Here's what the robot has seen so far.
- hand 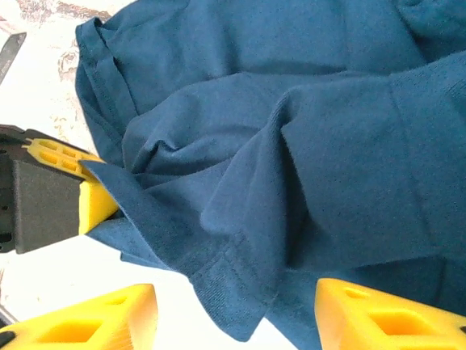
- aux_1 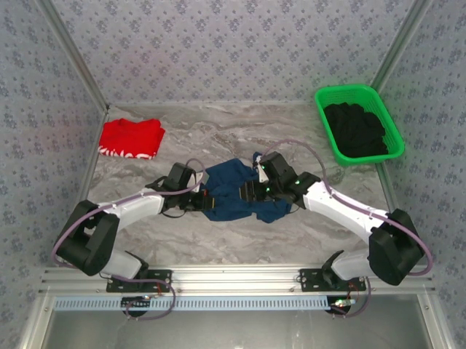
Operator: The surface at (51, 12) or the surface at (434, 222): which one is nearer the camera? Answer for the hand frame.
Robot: surface at (434, 222)
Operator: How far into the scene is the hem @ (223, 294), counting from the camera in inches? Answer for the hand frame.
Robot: 4.8
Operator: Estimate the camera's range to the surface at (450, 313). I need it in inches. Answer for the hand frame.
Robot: 2.7
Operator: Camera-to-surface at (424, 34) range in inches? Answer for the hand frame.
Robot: 6.2
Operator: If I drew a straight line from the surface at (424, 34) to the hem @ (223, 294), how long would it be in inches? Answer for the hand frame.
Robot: 6.2
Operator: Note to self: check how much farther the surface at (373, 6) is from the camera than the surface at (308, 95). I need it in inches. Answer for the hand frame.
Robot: 2.1
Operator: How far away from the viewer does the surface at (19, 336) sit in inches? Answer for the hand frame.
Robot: 2.5
